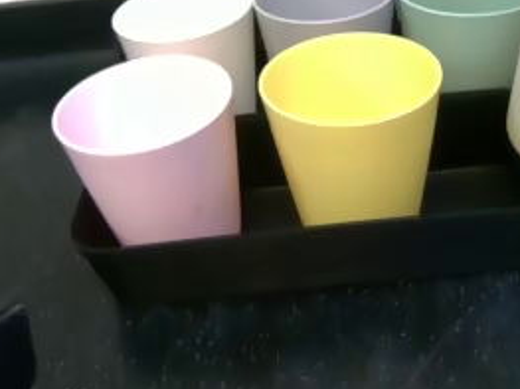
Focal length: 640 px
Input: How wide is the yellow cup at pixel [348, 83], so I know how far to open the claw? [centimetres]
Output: 6.3 cm.
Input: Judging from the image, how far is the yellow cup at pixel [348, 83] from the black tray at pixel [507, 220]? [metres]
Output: 0.093 m.
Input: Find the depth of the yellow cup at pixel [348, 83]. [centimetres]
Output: 29.8 cm.
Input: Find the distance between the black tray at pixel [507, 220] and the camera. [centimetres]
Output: 26.2 cm.
